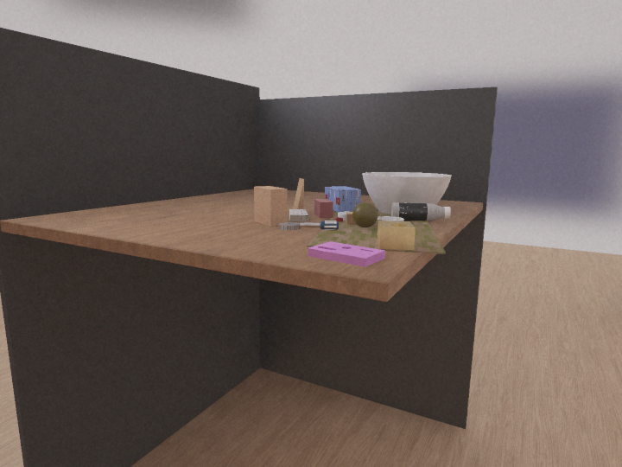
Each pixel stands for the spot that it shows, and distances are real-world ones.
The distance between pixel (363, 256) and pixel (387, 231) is 113 millimeters.
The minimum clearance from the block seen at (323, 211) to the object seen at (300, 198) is 59 millimeters.
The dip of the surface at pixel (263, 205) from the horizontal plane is 90 deg.
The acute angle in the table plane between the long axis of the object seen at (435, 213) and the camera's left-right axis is 6 deg.
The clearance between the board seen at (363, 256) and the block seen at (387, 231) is 46 millimeters.
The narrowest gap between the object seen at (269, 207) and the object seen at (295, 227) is 7 millimeters.
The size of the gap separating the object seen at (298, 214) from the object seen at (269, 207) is 35 millimeters.
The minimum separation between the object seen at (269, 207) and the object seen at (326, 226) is 62 millimeters.
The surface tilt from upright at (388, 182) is 15 deg.
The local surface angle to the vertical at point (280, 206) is 0 deg.
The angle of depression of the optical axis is 11 deg.
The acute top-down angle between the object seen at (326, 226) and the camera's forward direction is 86 deg.
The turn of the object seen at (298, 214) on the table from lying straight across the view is 86 deg.
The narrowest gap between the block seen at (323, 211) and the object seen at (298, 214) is 25 millimeters.
